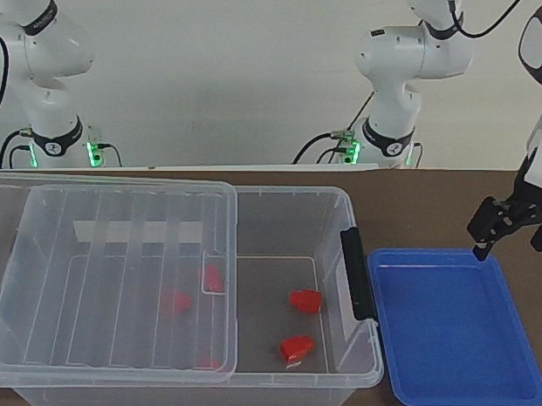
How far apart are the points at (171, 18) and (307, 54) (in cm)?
44.0
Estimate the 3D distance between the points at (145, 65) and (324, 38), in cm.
56.8
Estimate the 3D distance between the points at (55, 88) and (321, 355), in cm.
82.8
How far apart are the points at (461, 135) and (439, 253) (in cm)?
113.1
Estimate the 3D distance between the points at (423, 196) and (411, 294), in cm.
27.8
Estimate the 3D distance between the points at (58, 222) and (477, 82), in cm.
156.4
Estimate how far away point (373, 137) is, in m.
1.31
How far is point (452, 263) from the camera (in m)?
1.08
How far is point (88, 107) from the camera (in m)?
1.84
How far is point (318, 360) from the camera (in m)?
0.97
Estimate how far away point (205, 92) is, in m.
1.81
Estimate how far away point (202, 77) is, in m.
1.76
